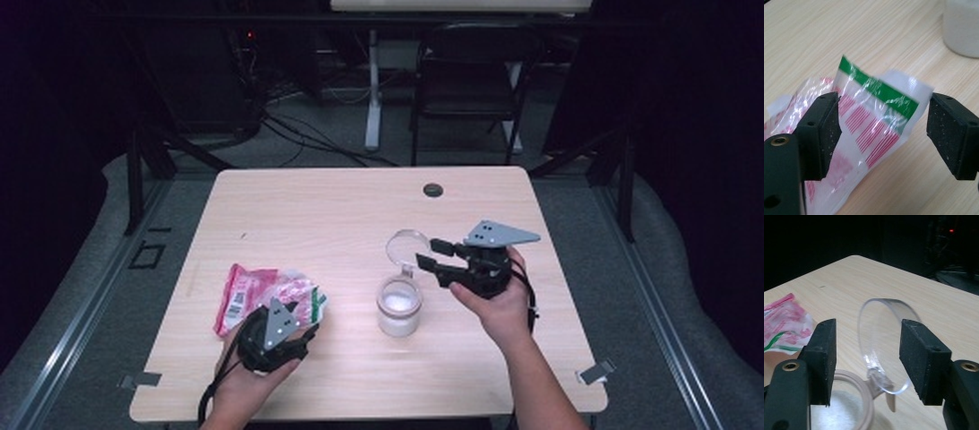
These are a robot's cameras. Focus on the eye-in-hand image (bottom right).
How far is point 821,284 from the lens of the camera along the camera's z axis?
0.538 metres

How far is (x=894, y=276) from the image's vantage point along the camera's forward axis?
55.9 cm

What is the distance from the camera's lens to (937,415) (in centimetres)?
26.3

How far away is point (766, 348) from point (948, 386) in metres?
0.295

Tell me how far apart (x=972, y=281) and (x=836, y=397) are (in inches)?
69.80

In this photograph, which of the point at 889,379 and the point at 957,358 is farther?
the point at 957,358

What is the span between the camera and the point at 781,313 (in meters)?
0.403

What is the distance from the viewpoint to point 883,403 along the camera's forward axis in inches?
10.79

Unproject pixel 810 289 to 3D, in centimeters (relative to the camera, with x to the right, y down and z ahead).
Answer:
(-16.6, -8.9, 51.7)

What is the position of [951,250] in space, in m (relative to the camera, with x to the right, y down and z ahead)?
(0.736, -0.669, 1.879)

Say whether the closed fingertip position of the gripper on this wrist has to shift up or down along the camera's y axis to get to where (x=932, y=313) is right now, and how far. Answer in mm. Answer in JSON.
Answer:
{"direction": "up", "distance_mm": 28}

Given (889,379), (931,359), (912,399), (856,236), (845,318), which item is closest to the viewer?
(931,359)

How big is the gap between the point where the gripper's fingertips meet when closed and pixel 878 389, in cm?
9.7

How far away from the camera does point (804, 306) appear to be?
0.455m

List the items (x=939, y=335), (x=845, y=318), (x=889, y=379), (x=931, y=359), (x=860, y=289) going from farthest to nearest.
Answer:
(x=860, y=289) → (x=845, y=318) → (x=939, y=335) → (x=889, y=379) → (x=931, y=359)

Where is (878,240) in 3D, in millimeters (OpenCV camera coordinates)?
(50, -661, 1580)

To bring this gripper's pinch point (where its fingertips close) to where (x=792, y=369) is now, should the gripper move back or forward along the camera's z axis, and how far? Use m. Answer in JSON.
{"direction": "back", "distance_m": 0.048}

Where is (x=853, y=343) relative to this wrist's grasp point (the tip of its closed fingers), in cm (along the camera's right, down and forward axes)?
(-3.1, 3.1, 24.9)

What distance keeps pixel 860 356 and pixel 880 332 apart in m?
0.154

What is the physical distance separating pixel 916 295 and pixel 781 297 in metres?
0.345

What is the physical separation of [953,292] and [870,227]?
1280 mm

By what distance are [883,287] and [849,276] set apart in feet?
0.388

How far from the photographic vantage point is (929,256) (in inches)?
69.62

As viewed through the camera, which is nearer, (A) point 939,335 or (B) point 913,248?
(A) point 939,335

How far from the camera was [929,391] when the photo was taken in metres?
0.081

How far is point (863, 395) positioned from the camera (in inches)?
7.34

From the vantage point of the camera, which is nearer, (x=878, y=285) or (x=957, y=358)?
(x=957, y=358)
